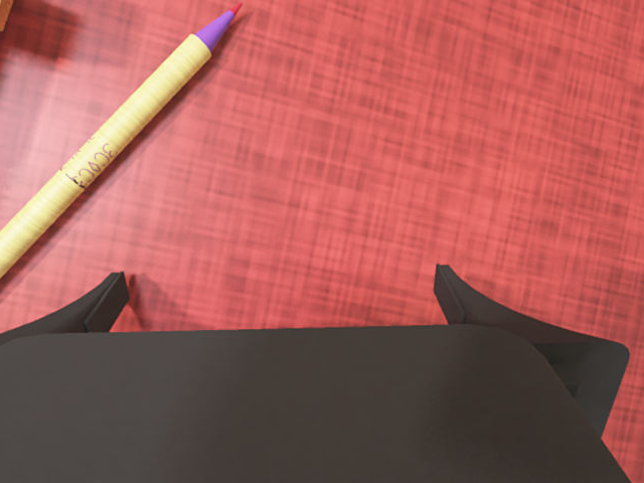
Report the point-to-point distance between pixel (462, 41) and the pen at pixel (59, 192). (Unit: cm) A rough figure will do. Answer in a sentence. In the real scene, pixel (462, 41) and the pen at pixel (59, 192) are separated by 15 centimetres, point to point.
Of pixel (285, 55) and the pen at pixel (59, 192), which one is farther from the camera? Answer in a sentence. Of the pen at pixel (59, 192) and pixel (285, 55), the one sitting further away is pixel (285, 55).
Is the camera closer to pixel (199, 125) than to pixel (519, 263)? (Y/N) Y.
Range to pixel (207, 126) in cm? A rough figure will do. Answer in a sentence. From the look of it, pixel (207, 126) is 15 centimetres from the camera.
